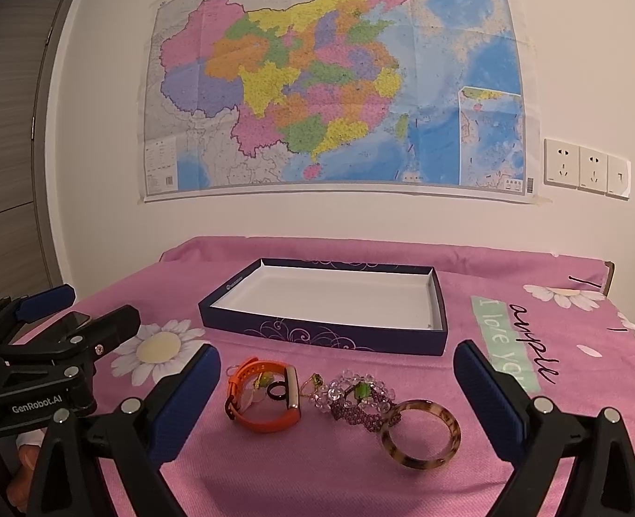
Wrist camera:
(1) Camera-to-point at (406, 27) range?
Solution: Around 39 cm.
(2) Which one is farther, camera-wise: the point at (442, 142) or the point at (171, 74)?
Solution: The point at (171, 74).
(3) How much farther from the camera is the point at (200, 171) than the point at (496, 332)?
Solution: Around 32 cm.
